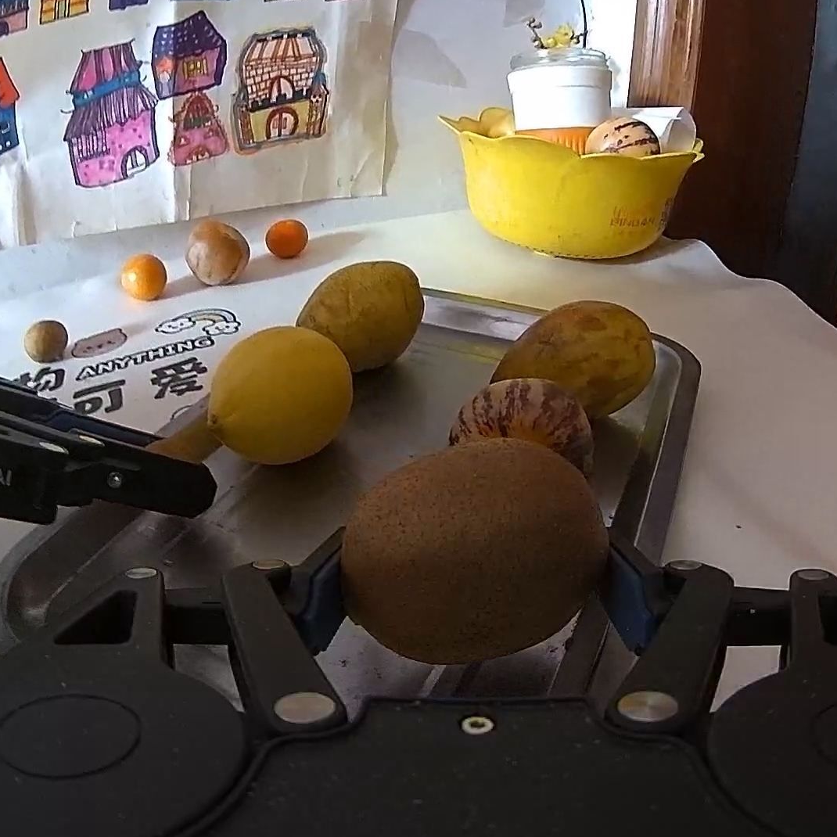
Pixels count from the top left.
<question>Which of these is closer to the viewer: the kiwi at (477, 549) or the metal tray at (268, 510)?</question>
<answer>the kiwi</answer>
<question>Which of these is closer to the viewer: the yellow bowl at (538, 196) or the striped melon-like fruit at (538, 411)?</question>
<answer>the striped melon-like fruit</answer>
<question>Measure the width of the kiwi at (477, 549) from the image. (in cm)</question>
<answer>5.4cm</answer>
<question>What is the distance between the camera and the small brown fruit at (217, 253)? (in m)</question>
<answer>0.369m</answer>
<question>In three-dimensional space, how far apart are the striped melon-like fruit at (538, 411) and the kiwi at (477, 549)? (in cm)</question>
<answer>9.9cm</answer>
